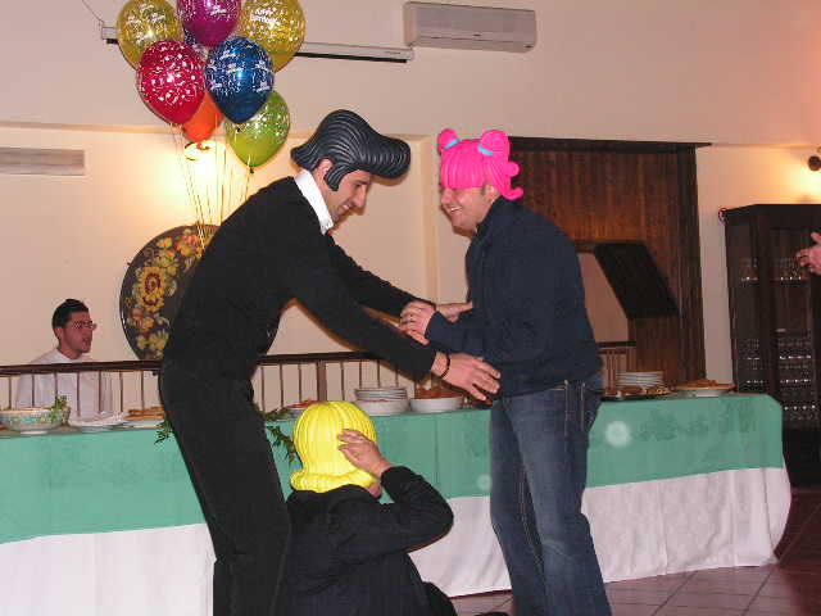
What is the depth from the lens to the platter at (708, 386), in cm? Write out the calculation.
Edges: (674, 388), (734, 388)
True size across the view ~ 28.5 cm
Size in the image = 734 - 674 = 60 px
Focal length ~ 1300 px
Distance = focal length * true size / size in the image = 1300 * 28.5 / 60 = 617.5 cm
